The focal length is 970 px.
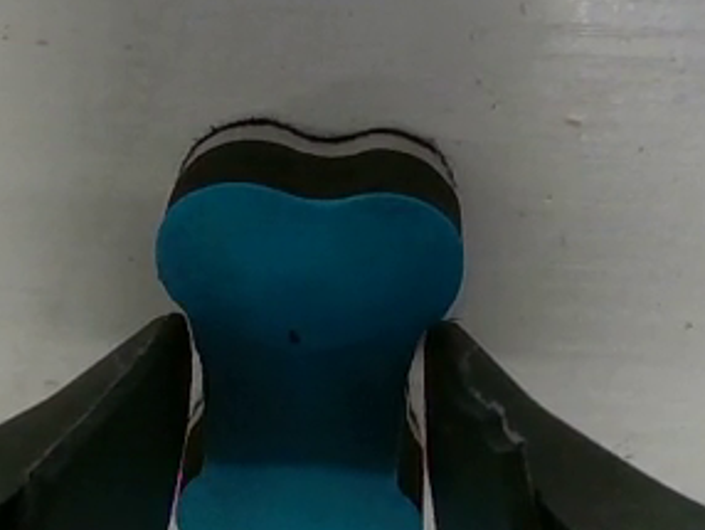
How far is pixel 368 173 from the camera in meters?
0.125

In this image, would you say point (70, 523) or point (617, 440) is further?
point (617, 440)

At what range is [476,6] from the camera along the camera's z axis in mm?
125

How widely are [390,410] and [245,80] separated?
0.165 ft

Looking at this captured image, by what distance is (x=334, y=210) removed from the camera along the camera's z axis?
0.394 feet

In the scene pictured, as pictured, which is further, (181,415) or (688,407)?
(688,407)

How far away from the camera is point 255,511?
0.149 metres

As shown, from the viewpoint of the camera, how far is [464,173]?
5.46 inches

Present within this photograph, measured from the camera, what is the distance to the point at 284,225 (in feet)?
0.398

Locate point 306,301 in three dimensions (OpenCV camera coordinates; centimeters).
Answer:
(-0.6, 0.5, 12.7)

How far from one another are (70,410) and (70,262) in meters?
0.049

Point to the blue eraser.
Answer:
(309, 373)

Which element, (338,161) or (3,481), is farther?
(338,161)

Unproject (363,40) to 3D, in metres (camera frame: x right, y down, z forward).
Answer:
(0.001, -0.030, 0.128)

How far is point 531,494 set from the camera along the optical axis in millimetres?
84

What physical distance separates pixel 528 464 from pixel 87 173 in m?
0.081

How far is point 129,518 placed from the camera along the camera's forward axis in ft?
0.352

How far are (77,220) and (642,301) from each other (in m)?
0.088
